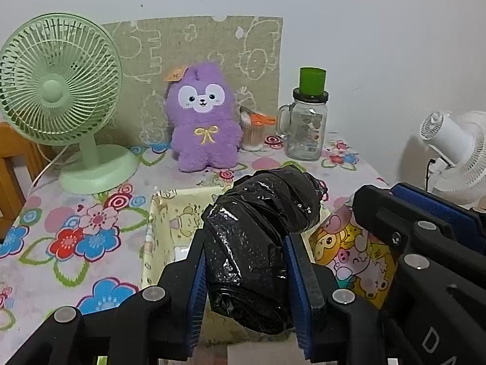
- Rotate this image 180 degrees: would the green desk fan then appear lower than the crumpled black plastic bag roll?
- yes
- Would a student be correct in claiming the camera is closer to the green desk fan than to the green cap at 312,81?
- yes
- From the camera's spot, on which side of the green desk fan should I tell someone to look for the purple plush toy, right or left?
- right
- If a tracker's offset is estimated x minus true x (rightward positive), and it put the estimate on the green desk fan when the truth was the green cap at 312,81, is the offset positive or negative?
- negative
- Would the crumpled black plastic bag roll need a longer hook than the green desk fan to pull it in to the camera?
- no
